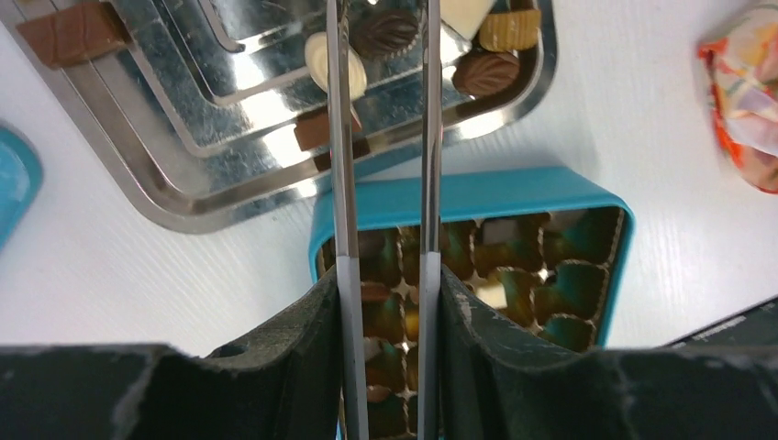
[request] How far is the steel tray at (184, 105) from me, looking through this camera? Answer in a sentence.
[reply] I'd say 0.218 m.
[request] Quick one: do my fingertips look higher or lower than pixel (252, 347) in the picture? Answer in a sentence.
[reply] The fingertips are higher in the picture.
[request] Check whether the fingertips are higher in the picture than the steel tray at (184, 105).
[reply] No.
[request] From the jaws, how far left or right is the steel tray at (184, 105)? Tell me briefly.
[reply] Roughly 0.114 m left for the steel tray at (184, 105).
